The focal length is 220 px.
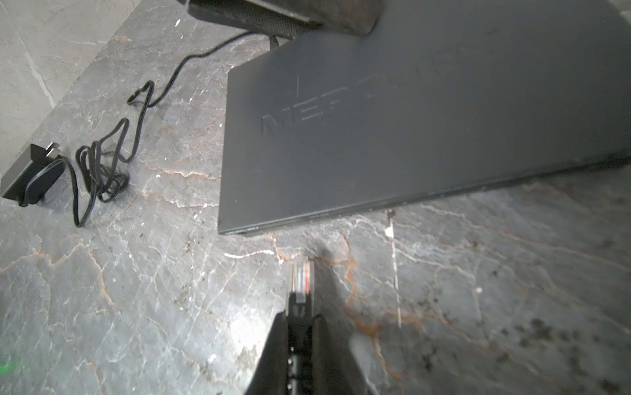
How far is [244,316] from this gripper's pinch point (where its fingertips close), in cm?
3.5

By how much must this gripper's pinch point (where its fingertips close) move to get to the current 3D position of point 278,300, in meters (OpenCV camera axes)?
(-0.010, -0.003, 0.016)

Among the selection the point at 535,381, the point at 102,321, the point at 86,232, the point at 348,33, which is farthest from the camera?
the point at 86,232

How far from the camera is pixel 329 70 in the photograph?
4.55 inches

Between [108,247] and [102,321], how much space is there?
0.168 feet

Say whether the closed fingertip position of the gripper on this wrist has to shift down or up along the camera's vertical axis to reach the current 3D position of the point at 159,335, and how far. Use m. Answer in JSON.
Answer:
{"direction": "down", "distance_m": 0.025}

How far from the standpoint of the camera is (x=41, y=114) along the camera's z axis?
15.08 inches

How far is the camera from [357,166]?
9.3cm

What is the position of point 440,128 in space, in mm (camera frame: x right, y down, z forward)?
(53, -25, 85)

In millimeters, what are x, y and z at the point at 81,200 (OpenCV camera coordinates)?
(-211, 2, 212)

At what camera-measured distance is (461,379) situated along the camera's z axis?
0.077 m

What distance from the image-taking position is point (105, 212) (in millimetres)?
191

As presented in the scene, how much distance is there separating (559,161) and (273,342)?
4.18 inches

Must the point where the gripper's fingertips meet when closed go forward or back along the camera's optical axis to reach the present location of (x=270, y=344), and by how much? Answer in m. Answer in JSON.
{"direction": "back", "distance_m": 0.020}

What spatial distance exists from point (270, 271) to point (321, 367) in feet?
0.189

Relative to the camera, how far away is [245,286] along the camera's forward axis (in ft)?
0.392

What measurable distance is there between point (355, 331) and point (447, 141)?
0.262 feet

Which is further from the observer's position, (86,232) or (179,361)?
(86,232)

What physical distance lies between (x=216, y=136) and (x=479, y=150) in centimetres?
15.9

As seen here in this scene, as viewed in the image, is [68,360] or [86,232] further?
[86,232]

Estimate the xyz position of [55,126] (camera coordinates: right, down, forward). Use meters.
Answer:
(-0.336, -0.092, 0.302)

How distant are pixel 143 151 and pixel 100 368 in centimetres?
15.2

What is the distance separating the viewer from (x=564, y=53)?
0.253 ft

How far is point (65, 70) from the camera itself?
0.375 metres

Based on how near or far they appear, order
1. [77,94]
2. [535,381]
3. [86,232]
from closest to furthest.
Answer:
1. [535,381]
2. [86,232]
3. [77,94]

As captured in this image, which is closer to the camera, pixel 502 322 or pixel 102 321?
pixel 502 322

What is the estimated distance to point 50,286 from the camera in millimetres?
187
